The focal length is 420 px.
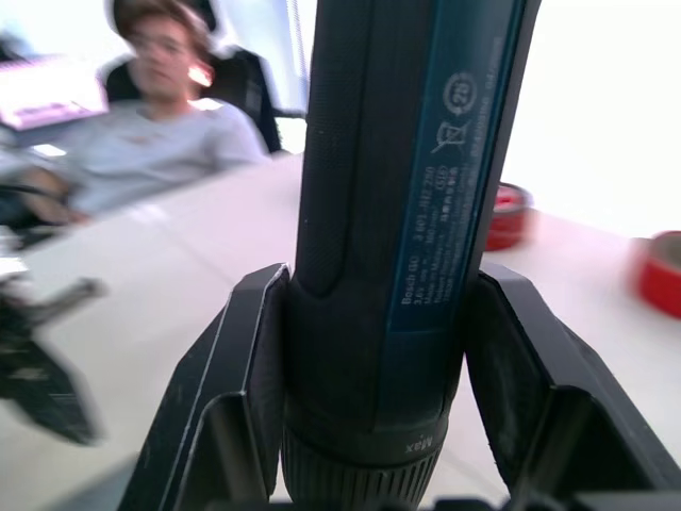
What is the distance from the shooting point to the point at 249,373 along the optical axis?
2.38 inches

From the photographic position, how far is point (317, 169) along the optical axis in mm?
70

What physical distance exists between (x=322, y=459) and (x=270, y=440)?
0.069 ft

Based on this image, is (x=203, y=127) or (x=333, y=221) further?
(x=203, y=127)

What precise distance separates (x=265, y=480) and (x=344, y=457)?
21 millimetres

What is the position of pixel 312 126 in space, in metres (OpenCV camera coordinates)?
(-0.005, -0.021, 0.070)

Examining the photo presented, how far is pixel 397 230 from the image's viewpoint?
0.066m

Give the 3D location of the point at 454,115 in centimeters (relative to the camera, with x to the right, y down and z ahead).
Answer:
(1.7, -2.0, 6.2)

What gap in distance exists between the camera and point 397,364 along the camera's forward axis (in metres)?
0.075

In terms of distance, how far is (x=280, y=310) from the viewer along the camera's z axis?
8.3 cm

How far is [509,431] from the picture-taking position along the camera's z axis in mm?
66

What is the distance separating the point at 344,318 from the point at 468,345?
2.7cm

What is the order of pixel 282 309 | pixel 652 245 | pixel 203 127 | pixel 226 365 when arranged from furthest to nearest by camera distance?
pixel 203 127 → pixel 652 245 → pixel 282 309 → pixel 226 365

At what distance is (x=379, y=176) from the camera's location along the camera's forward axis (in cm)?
6.4

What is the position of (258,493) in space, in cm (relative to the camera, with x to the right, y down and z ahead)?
(-1.3, 3.8, 6.5)

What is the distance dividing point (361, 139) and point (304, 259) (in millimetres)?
24

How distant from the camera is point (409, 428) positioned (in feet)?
0.265

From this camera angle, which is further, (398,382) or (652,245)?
(652,245)

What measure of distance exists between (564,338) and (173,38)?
1150 millimetres

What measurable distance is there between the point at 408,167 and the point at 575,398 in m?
0.040

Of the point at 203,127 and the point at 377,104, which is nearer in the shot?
the point at 377,104

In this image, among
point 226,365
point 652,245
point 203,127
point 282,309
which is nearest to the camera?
point 226,365

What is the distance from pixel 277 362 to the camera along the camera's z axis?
0.079 metres
